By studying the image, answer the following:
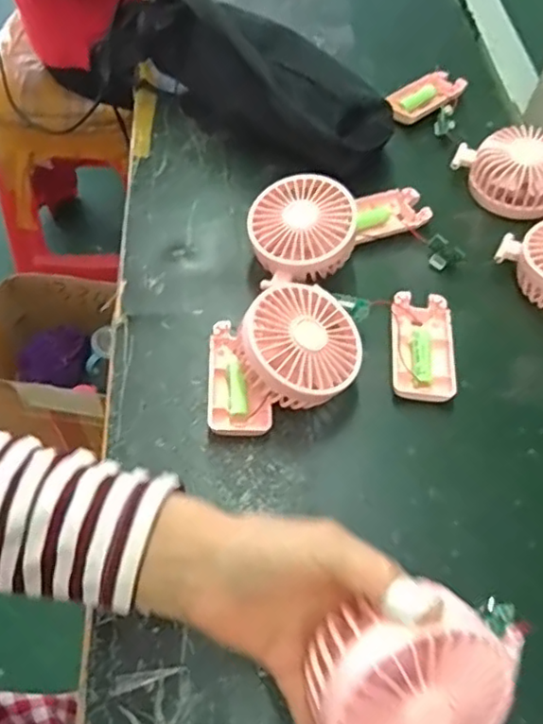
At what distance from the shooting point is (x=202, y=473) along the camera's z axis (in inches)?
17.53

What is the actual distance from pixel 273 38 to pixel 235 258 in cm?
21.7

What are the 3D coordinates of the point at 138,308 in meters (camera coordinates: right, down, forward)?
(-0.111, -0.044, 0.515)

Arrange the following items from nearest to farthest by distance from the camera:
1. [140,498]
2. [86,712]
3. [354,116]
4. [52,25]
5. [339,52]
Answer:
[140,498] < [86,712] < [354,116] < [339,52] < [52,25]

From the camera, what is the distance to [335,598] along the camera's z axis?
302mm

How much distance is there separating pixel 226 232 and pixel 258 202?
5.0 centimetres

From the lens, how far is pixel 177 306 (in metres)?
0.52

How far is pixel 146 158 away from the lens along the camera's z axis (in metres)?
0.61

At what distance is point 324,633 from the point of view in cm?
29.2

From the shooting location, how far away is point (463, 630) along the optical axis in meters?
0.27

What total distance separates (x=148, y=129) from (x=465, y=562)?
499 millimetres

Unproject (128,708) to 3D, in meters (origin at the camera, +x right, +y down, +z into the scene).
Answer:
(-0.084, 0.202, 0.362)

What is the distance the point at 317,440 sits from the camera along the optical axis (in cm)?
46.7

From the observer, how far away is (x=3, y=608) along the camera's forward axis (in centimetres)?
104.4

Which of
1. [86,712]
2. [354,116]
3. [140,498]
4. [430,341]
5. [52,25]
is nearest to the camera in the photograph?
[140,498]

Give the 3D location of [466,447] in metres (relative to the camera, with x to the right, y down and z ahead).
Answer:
(0.140, 0.062, 0.467)

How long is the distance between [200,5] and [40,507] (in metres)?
0.49

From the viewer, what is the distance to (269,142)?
1.979 ft

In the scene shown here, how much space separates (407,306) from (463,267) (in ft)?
0.27

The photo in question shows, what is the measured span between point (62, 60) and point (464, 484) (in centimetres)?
82.3

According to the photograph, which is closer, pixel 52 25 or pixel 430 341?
pixel 430 341

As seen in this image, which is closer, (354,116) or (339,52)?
(354,116)

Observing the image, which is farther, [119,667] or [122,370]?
[122,370]
